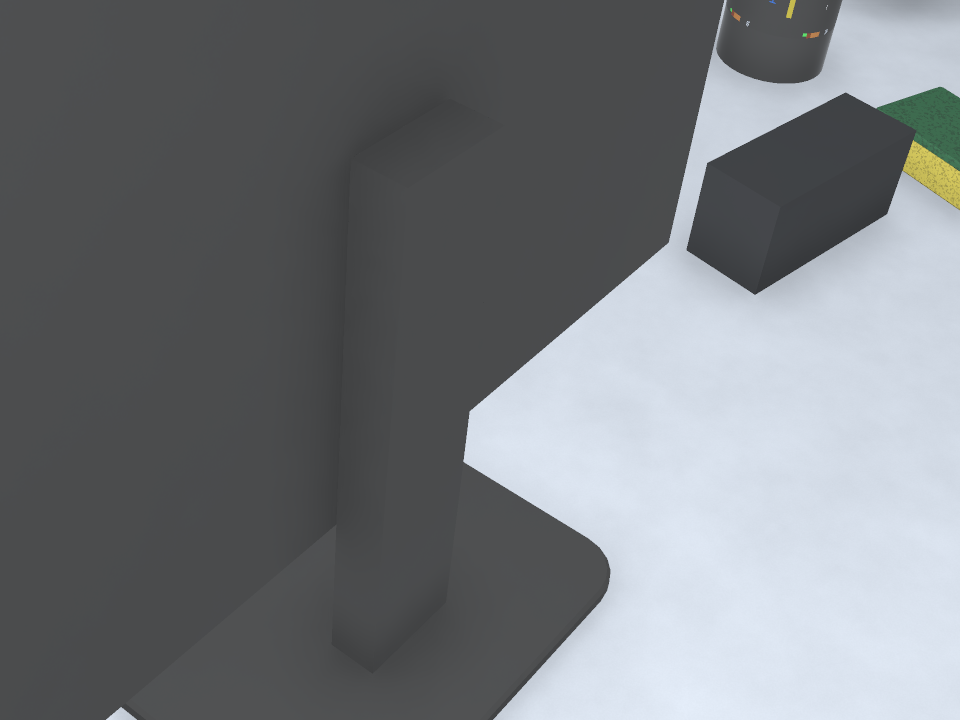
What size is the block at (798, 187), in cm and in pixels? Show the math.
Actual size: about 17.1 cm
Edge pixels: (691, 253), (903, 123)
Size in the image = sqrt((903 - 691)^2 + (253 - 123)^2) = 249 px
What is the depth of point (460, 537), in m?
0.707
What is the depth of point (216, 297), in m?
0.449
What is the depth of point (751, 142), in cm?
90.5
